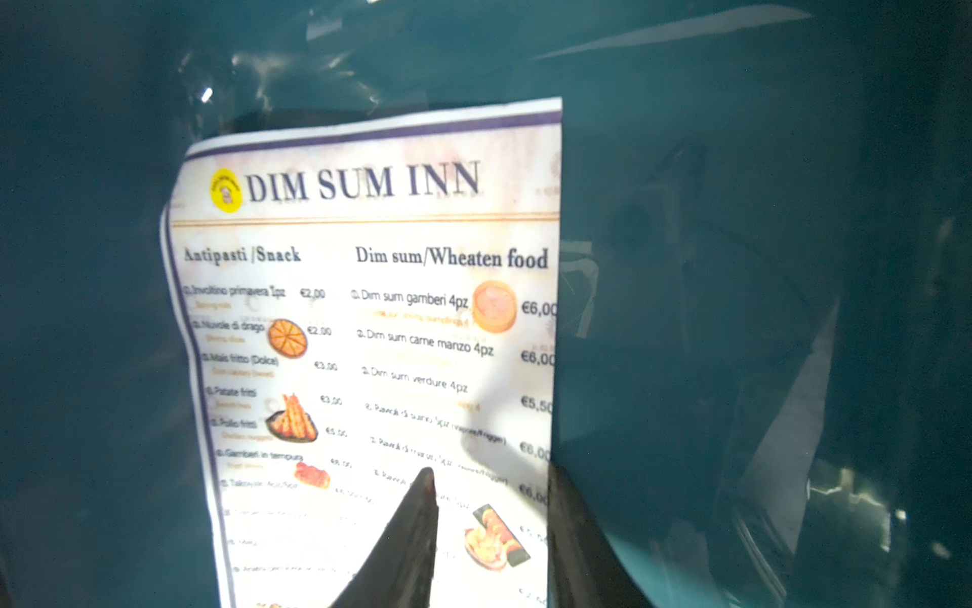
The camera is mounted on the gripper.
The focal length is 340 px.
**Question:** Looking down the gripper's axis, how far ahead of the tips is the DIM SUM INN menu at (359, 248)? Say it as you would aloud.
**Answer:** two centimetres

**Question:** Am I supposed to move up or down in my camera frame to point at the DIM SUM INN menu?
**Answer:** up

**Question:** Should the TCP slide left or right to align with the DIM SUM INN menu?
**Answer:** left

